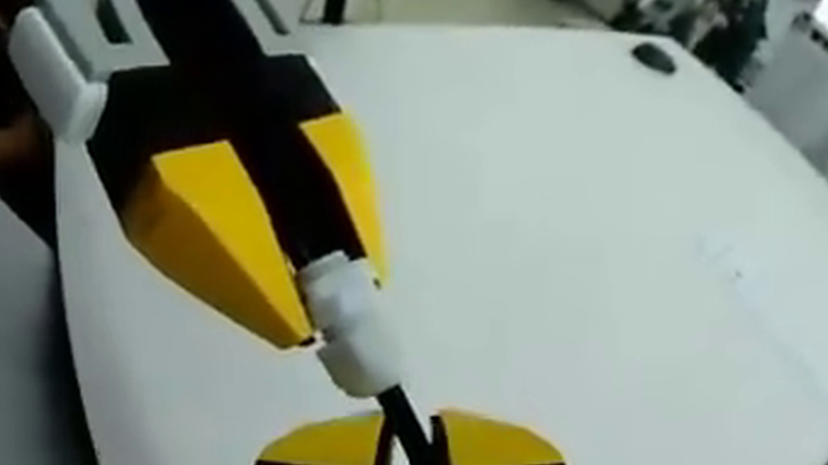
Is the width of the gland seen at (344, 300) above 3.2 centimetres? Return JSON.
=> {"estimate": false}
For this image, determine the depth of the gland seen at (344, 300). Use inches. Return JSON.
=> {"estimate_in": 4}
